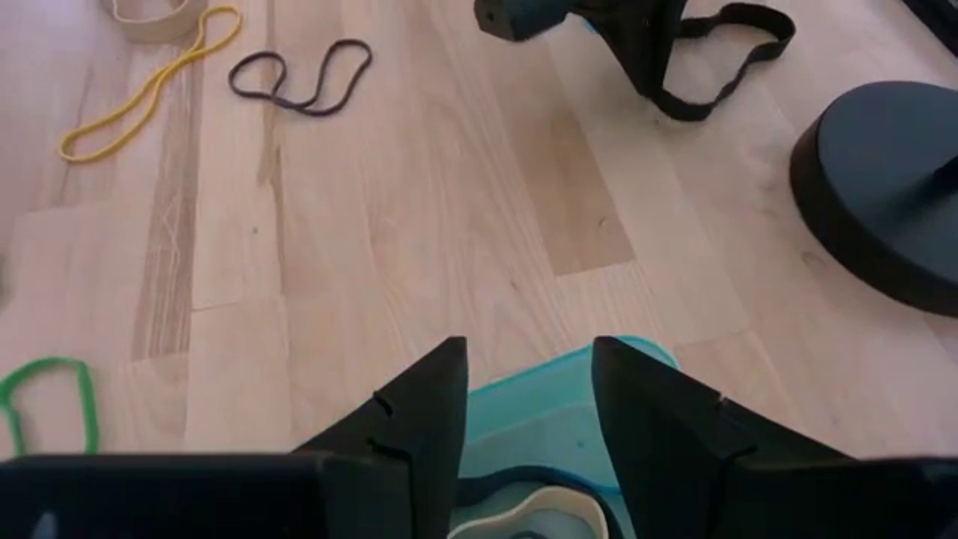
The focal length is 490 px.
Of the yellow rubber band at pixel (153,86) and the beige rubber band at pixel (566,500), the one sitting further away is the yellow rubber band.
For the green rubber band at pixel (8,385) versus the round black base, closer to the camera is the green rubber band.
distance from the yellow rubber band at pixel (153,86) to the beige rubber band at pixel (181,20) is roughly 5.7 centimeters
